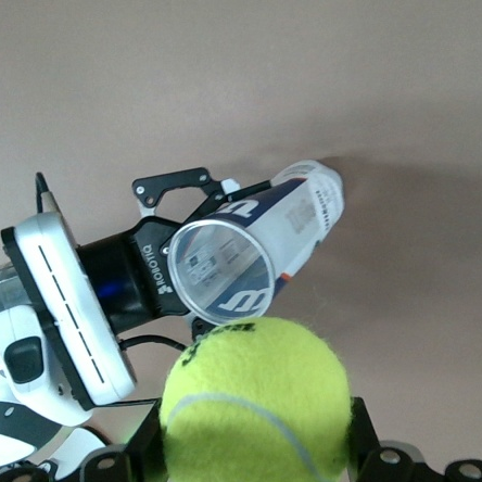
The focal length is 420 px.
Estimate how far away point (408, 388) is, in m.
0.50
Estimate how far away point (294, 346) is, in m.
0.14
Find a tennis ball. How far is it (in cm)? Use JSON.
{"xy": [255, 419], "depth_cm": 12.3}
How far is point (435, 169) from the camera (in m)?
0.39
